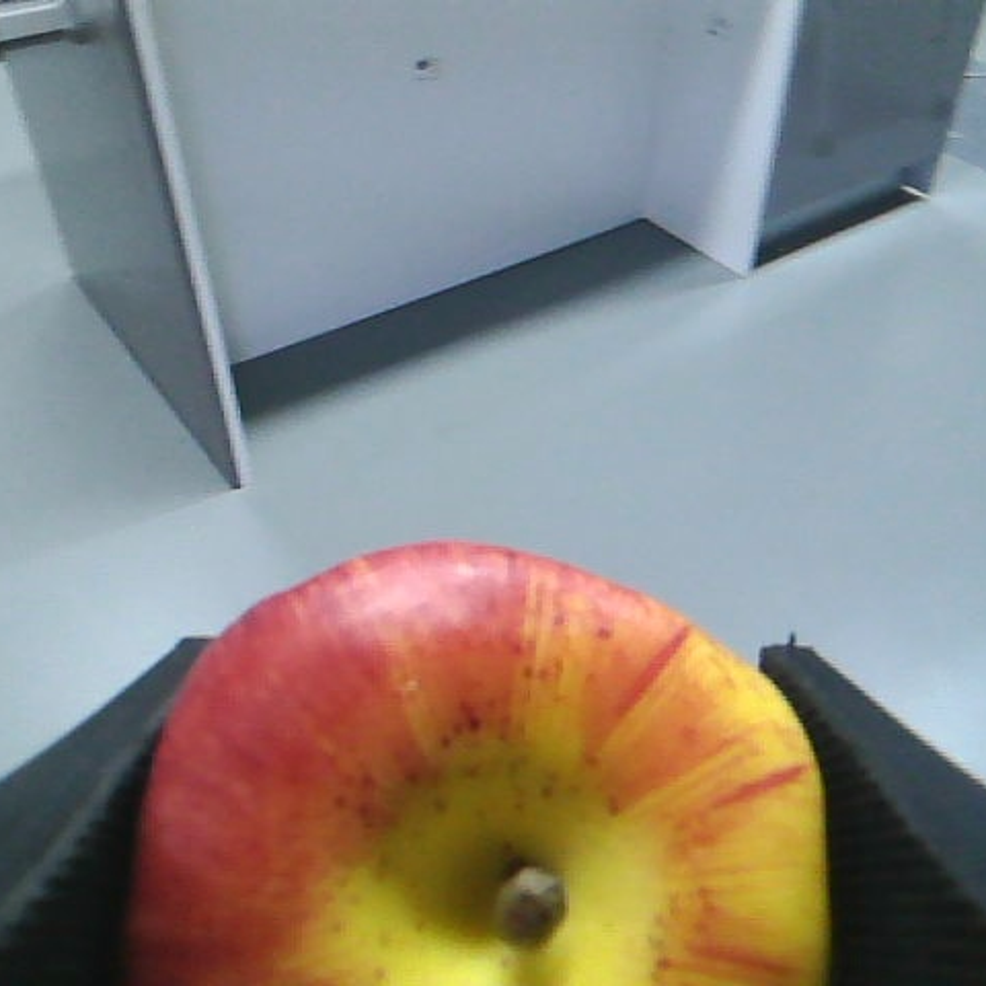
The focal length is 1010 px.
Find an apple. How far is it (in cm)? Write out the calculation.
Position in the image: (454, 765)
Endpoints: (155, 764), (814, 764)
Size in pixels = 814 − 155 = 659 px
Actual size ≈ 6.1 cm
Distance = focal length × actual size / size in pixels = 1010 × 6.1 / 659 = 9.3 cm
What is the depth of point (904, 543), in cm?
157.6
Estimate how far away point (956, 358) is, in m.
1.94
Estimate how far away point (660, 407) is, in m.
1.82
